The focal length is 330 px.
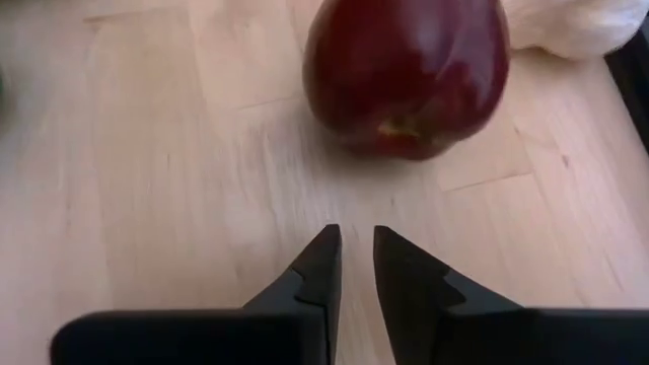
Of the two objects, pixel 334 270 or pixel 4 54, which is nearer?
pixel 334 270

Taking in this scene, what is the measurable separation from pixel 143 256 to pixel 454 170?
0.14 m

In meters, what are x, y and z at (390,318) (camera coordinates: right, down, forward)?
(0.017, 0.035, 0.086)

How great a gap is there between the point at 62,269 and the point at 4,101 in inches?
2.98

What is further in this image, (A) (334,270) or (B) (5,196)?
(B) (5,196)

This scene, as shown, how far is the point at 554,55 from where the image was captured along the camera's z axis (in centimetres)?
17.2

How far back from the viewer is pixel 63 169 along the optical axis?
0.433ft

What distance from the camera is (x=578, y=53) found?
5.94 inches

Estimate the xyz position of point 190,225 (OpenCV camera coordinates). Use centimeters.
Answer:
(-5.5, 1.7, 13.2)

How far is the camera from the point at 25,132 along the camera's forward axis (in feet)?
0.44

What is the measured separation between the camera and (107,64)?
0.475ft

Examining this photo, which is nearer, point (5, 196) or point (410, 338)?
point (410, 338)

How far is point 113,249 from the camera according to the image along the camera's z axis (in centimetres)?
12.7

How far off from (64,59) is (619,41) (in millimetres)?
243

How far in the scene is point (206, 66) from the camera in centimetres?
15.0

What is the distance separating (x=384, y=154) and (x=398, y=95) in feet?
0.09

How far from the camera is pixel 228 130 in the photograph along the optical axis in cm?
14.4

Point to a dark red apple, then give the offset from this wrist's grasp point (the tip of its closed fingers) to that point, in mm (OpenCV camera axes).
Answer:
(407,75), offset (13, -51, -10)
